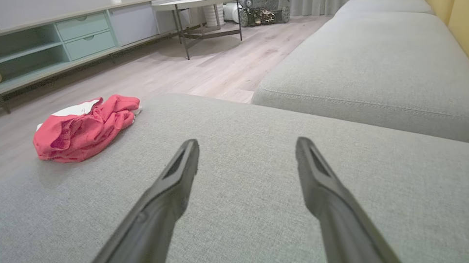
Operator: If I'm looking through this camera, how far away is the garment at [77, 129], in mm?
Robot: about 388 millimetres
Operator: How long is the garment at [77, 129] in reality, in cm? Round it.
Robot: about 20 centimetres
